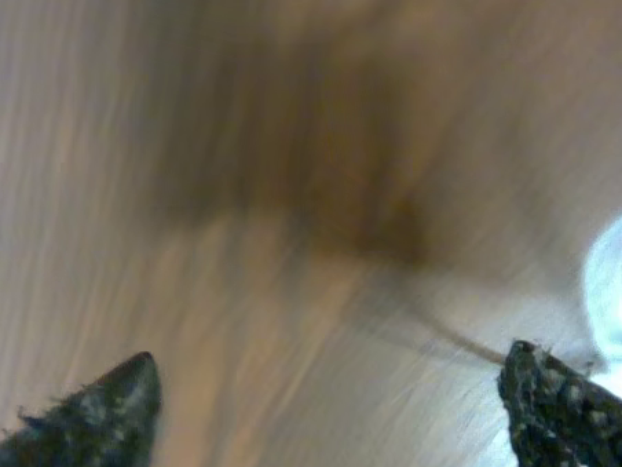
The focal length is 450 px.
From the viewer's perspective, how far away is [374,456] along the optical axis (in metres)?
0.147

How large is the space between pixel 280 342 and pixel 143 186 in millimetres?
73

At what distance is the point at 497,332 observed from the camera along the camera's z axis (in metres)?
0.128

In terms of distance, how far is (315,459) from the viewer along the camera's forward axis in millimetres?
154

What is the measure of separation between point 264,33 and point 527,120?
0.265 feet

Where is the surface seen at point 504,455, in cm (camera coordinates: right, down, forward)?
(3.6, 4.1, 8.1)

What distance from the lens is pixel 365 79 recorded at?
0.423 ft

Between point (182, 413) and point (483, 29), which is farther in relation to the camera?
point (182, 413)

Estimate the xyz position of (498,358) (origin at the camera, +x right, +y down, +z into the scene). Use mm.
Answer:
(55, 37, 129)

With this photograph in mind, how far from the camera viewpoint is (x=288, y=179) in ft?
0.464

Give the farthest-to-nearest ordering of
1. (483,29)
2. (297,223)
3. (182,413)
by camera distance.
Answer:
(182,413) > (297,223) > (483,29)

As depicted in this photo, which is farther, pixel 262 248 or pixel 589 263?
pixel 262 248

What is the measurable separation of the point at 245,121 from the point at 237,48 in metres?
0.023

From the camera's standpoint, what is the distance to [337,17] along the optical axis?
129mm

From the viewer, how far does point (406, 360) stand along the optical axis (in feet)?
0.454

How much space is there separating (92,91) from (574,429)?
6.74 inches

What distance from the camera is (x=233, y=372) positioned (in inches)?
6.27

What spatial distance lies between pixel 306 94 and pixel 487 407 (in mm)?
109

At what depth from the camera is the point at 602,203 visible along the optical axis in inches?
4.51

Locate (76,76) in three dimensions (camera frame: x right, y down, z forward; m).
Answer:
(-0.085, -0.057, 0.162)

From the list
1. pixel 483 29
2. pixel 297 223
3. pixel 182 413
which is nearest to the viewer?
pixel 483 29

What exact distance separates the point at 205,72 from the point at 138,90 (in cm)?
2.7

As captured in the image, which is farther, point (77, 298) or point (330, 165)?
point (77, 298)
